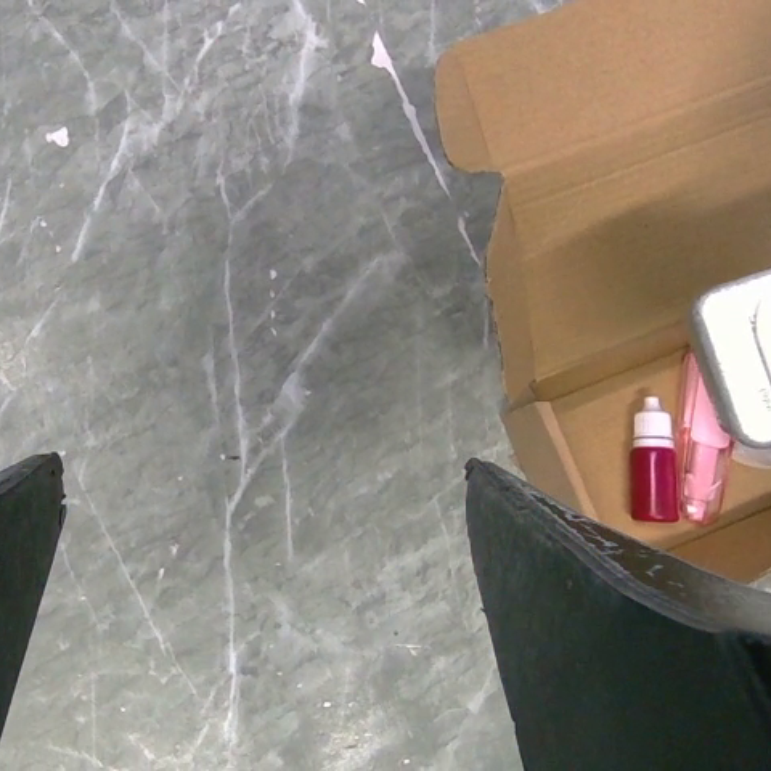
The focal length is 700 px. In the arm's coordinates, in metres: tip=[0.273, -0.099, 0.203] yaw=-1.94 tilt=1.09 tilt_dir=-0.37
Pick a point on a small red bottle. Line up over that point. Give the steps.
Small red bottle: at (654, 473)
Going straight down, the gripper lands at: (270, 505)
Gap right in the picture ≈ 0.178 m
Gap up in the picture ≈ 0.016 m
Picture right, in the arm's axes = (cos(yaw), sin(yaw)) = (cos(-1.94), sin(-1.94)) = (-0.361, -0.933)
Picture up, in the arm's axes = (-sin(yaw), cos(yaw)) = (0.933, -0.361)
Move = gap right × picture right + gap up × picture up = 0.178 × (-0.361, -0.933) + 0.016 × (0.933, -0.361) = (-0.049, -0.172) m
Goal = tip + move = (0.273, -0.099) + (-0.049, -0.172) = (0.224, -0.271) m
Distance to move = √((-0.049)² + (-0.172)²) = 0.179 m
Lined up to begin with (within 0.02 m)? 0.179 ≥ 0.02, so no
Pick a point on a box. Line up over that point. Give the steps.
Box: at (715, 137)
Going straight down, the gripper lands at: (270, 505)
Gap right in the picture ≈ 0.172 m
Gap up in the picture ≈ 0.140 m
Picture right, in the arm's axes = (cos(yaw), sin(yaw)) = (cos(-1.94), sin(-1.94)) = (-0.361, -0.933)
Picture up, in the arm's axes = (-sin(yaw), cos(yaw)) = (0.933, -0.361)
Move = gap right × picture right + gap up × picture up = 0.172 × (-0.361, -0.933) + 0.140 × (0.933, -0.361) = (0.069, -0.211) m
Goal = tip + move = (0.273, -0.099) + (0.069, -0.211) = (0.342, -0.310) m
Distance to move = √(0.069² + (-0.211)²) = 0.222 m
Lined up to begin with (within 0.02 m)? 0.222 ≥ 0.02, so no
